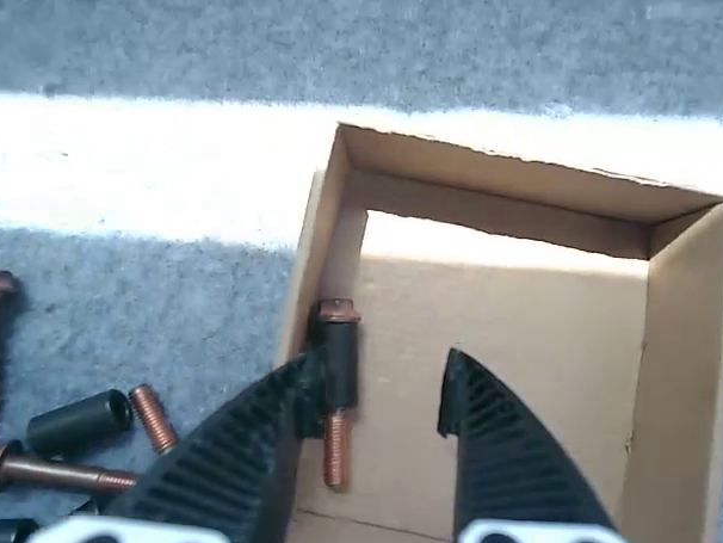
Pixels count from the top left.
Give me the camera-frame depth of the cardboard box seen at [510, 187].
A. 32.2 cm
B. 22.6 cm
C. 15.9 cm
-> B
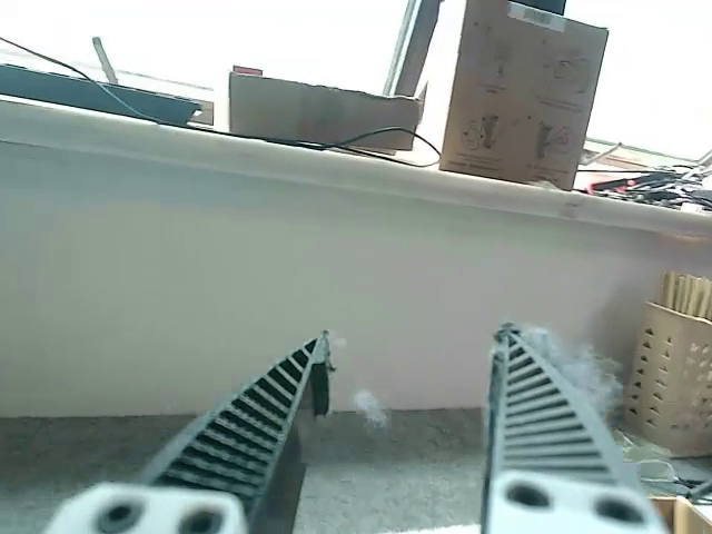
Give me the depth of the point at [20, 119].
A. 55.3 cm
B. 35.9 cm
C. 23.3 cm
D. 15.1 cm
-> B
